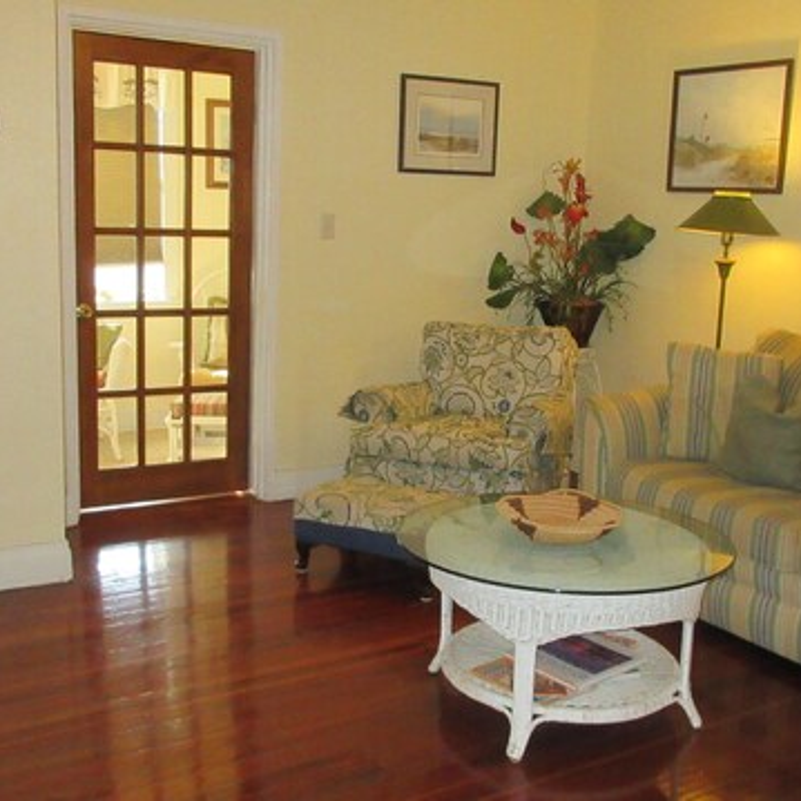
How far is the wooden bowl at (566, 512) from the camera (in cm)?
305.5
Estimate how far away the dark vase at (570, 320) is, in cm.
533.6
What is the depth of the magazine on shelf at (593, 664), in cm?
303.5
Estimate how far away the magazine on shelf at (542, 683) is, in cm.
291.6
